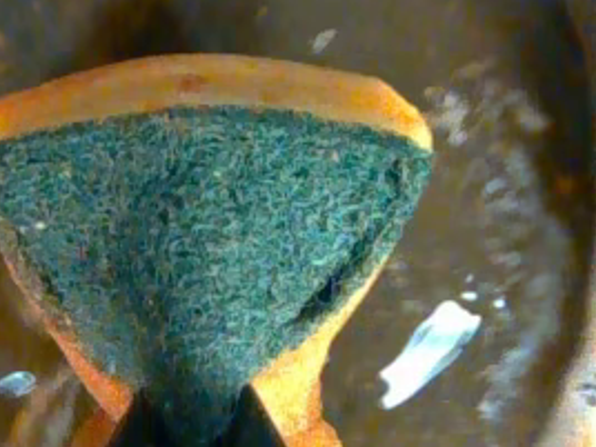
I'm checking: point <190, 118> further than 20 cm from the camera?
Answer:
no
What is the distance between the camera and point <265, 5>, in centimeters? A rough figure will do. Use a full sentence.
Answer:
The distance between the lens and point <265, 5> is 12 cm.
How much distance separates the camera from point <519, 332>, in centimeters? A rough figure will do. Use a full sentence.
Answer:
Seen from the camera, point <519, 332> lies at a depth of 14 cm.
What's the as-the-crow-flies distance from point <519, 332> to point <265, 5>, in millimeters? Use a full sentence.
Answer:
From point <519, 332> to point <265, 5> it is 76 mm.
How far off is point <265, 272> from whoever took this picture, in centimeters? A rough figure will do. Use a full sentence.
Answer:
The depth of point <265, 272> is 9 cm.
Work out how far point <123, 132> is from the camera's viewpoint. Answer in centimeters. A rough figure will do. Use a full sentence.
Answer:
Relative to the camera, point <123, 132> sits at a depth of 8 cm.
